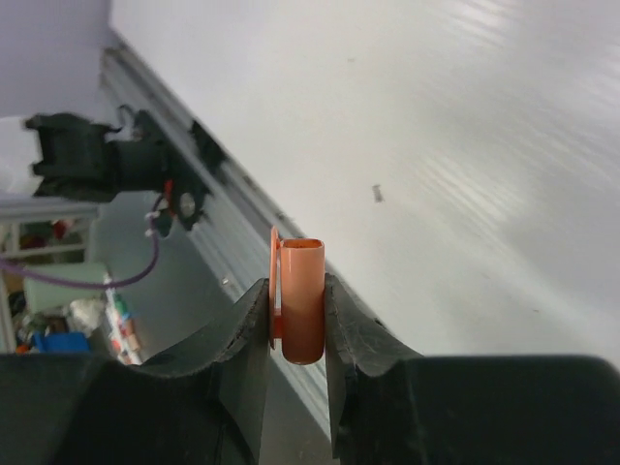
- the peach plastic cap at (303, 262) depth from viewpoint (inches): 5
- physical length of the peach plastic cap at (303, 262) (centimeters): 4
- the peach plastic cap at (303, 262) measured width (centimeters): 2
